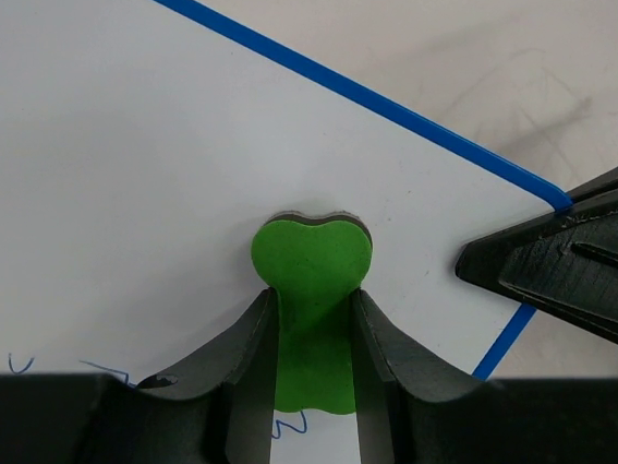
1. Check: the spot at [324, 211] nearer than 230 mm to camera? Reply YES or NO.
YES.
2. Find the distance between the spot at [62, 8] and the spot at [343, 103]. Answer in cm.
It comes to 9.3 cm.
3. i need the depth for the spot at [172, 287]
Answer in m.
Close to 0.159 m.
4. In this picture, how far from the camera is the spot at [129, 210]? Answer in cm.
Approximately 15.3 cm.
